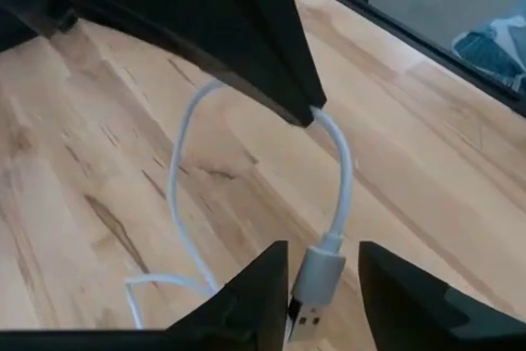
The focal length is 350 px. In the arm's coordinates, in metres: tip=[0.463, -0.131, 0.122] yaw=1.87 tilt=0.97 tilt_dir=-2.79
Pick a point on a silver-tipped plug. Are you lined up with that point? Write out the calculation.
Silver-tipped plug: pixel (312, 291)
Going straight down, the gripper lands at: (321, 259)
Error right in the image ≈ -0.004 m
Error up in the image ≈ -0.008 m
Image right, in the arm's axes = (cos(yaw), sin(yaw)) = (cos(1.87), sin(1.87)) = (-0.295, 0.956)
Image up, in the arm's axes = (-sin(yaw), cos(yaw)) = (-0.956, -0.295)
Move = error right × image right + error up × image up = -0.004 × (-0.295, 0.956) + (-0.008) × (-0.956, -0.295) = (0.009, -0.001) m
Goal = tip + move = (0.463, -0.131) + (0.009, -0.001) = (0.472, -0.132) m
Length of the move = √(0.009² + (-0.001)²) = 0.009 m
Lined up (within 0.02 m)? 0.009 < 0.02, so yes
